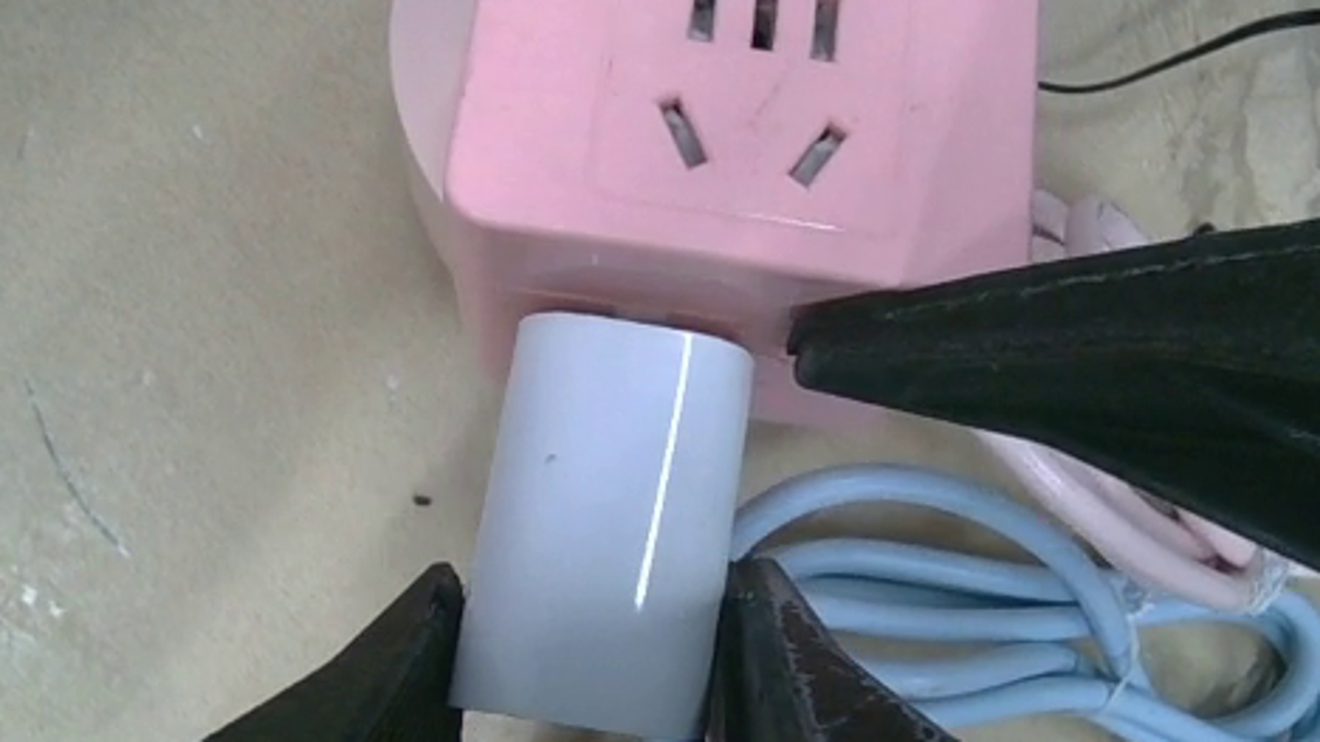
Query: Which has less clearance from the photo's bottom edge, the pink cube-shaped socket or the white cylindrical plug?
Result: the white cylindrical plug
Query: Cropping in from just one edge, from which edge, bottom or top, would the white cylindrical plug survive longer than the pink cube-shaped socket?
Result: top
